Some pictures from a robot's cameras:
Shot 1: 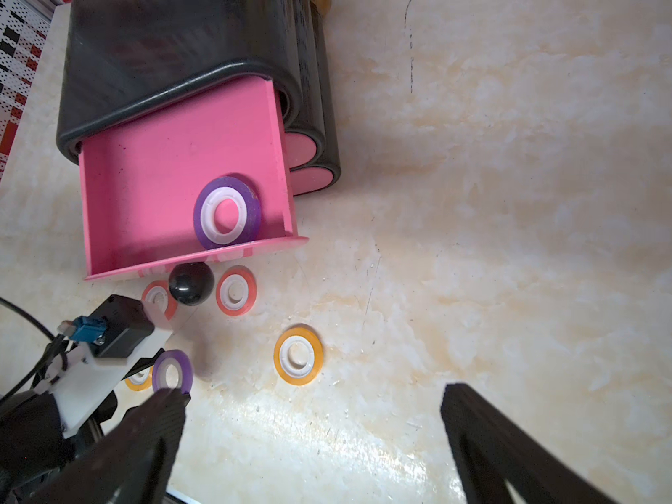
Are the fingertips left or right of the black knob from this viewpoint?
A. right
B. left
A
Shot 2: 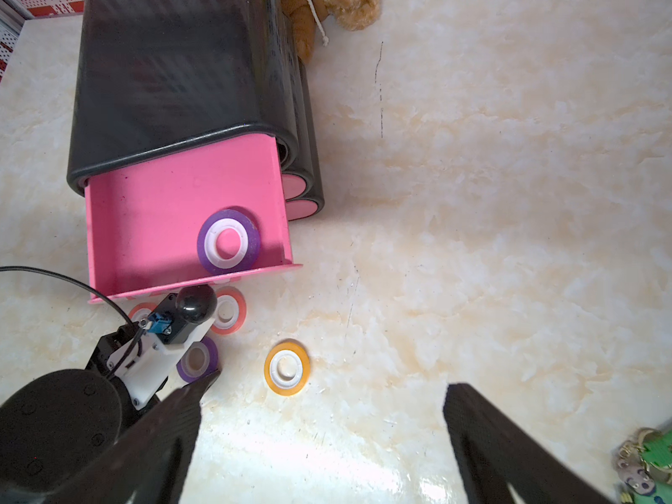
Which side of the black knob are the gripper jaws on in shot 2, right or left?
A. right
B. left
A
